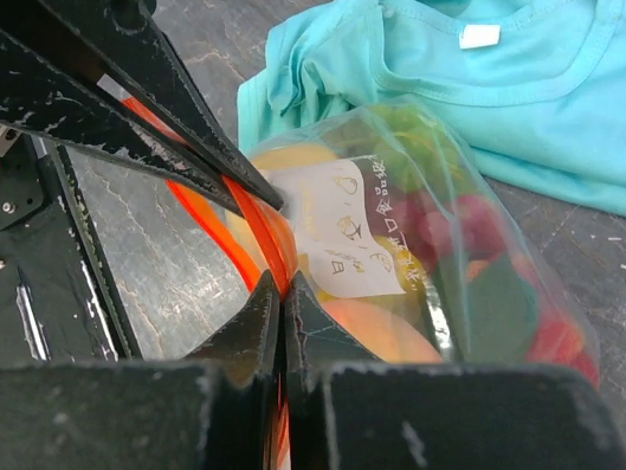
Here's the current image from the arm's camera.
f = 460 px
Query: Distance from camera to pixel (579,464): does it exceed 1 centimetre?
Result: Yes.
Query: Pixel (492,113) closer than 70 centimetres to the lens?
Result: Yes.
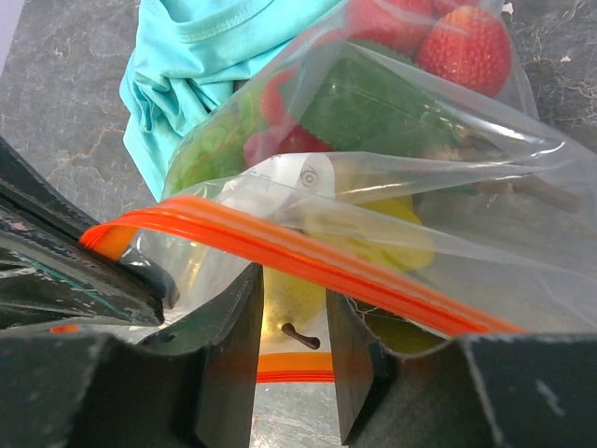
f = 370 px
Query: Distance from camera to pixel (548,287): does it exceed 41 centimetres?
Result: No.
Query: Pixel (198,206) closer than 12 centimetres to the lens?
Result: Yes.
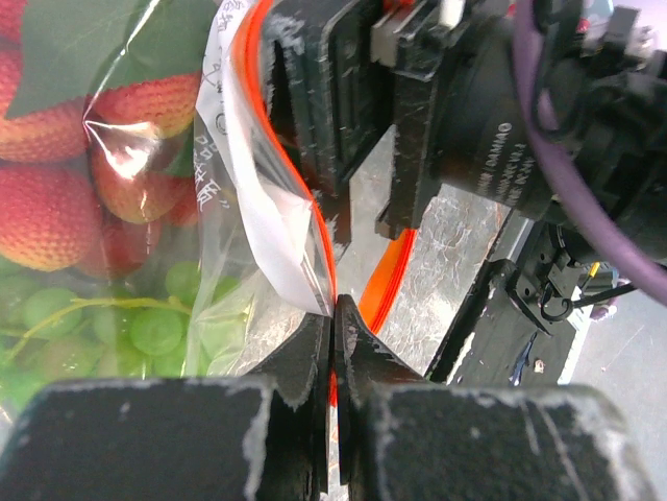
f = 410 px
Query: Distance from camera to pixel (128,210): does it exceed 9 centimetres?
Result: Yes.
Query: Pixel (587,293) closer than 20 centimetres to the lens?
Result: No.
